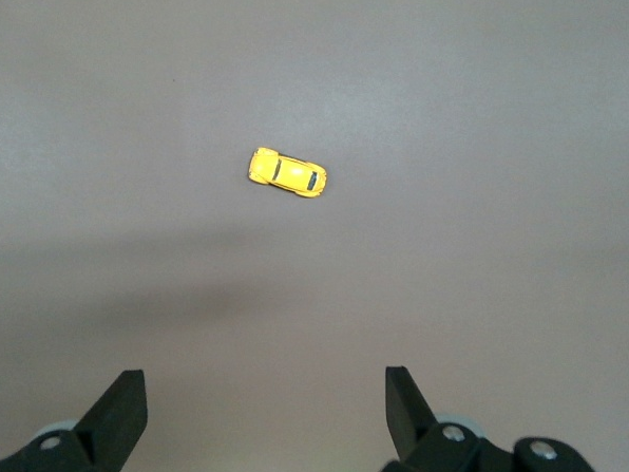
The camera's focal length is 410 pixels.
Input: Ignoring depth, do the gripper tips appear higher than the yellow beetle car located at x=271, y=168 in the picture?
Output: no
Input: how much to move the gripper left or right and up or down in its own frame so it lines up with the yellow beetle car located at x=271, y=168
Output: 15 mm to the left, then 91 mm up
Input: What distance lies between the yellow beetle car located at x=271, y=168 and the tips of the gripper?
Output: 399 mm
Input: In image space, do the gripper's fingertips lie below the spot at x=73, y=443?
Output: no
